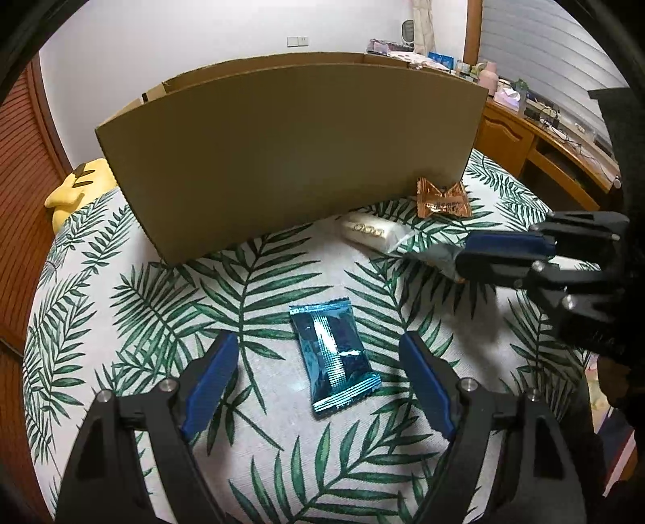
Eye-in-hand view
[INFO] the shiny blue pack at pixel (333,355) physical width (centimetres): 3.2
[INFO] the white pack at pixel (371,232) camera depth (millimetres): 167
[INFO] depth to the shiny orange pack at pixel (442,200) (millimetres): 192
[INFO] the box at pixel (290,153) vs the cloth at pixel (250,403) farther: box
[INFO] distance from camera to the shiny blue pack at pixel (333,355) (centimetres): 12.0
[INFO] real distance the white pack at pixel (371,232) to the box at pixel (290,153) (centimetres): 7.5
